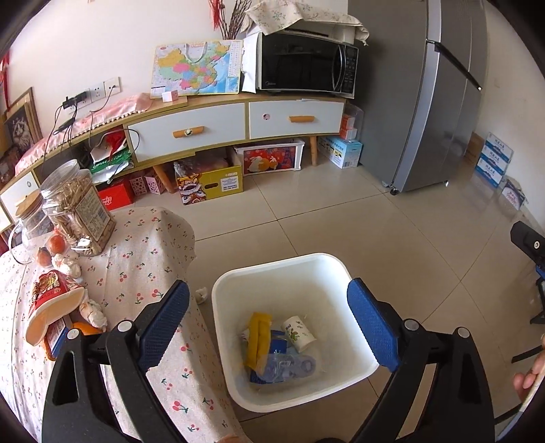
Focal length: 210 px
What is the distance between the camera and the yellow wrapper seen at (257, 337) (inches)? About 15.6in
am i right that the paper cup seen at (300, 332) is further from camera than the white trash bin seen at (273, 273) Yes
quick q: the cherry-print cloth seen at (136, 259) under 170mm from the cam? No
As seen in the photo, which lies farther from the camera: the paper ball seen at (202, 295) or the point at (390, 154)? The point at (390, 154)
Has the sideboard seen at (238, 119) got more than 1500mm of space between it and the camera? No
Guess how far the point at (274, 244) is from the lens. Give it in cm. About 71.9cm
